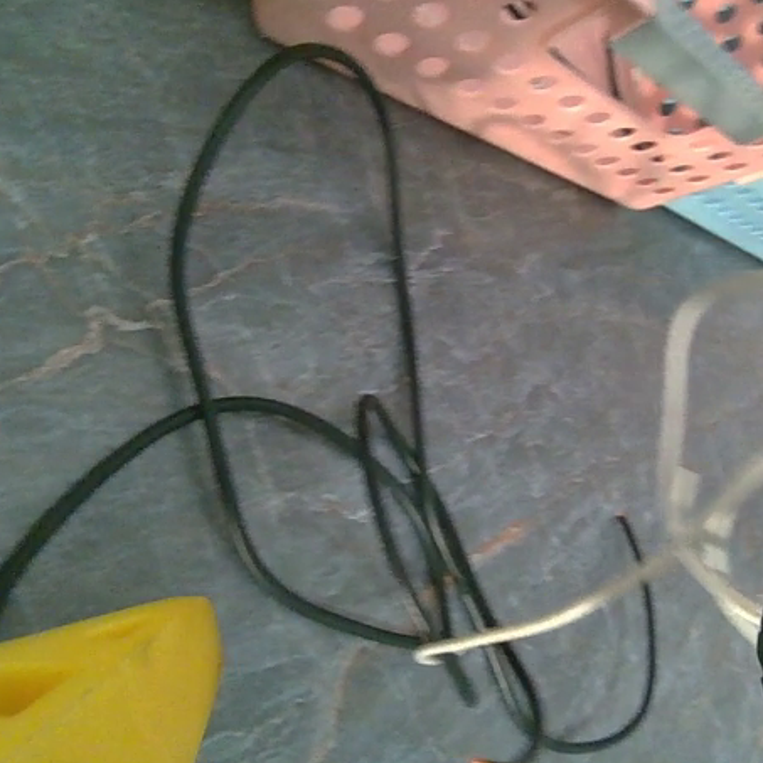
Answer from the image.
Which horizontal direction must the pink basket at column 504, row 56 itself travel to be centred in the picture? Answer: Left
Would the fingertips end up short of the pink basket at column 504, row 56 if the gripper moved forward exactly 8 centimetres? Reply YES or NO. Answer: YES
